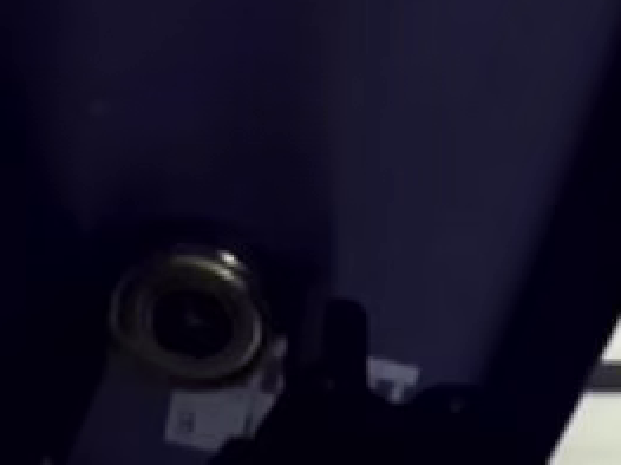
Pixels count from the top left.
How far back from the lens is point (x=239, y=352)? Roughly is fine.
around 177 mm
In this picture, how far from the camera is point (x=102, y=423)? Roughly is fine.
around 202 mm
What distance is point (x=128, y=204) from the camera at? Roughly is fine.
around 175 mm
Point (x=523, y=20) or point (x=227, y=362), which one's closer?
point (x=523, y=20)
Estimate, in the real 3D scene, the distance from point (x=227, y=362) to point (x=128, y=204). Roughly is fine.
around 37 mm
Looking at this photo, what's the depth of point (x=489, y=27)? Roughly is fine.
around 156 mm
